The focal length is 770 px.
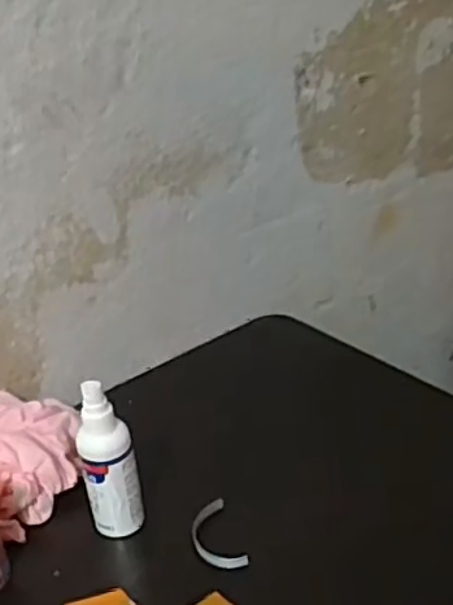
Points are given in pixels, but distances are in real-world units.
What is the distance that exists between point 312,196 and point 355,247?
0.307 ft

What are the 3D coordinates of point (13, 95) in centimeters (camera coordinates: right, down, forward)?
(-16.0, -14.9, 61.0)

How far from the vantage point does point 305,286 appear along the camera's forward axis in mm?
891

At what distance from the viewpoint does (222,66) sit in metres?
0.729

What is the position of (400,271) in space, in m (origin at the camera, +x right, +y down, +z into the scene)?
(0.220, -0.032, 1.012)

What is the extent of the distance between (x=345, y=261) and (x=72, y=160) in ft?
1.248

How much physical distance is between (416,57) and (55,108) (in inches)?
17.20

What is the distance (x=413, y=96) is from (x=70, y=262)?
451mm

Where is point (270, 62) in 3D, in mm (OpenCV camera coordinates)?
(39, -209, 759)

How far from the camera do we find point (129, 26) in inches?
26.34

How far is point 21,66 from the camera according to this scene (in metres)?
0.606

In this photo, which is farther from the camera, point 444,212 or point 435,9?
point 444,212

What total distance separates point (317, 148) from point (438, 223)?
0.270 meters

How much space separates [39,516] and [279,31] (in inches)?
18.85

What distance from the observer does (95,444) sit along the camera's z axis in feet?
1.729

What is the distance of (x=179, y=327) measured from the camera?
2.613 ft

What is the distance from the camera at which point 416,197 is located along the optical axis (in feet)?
3.203

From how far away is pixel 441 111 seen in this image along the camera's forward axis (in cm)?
94.4

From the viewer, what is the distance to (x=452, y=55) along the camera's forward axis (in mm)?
922
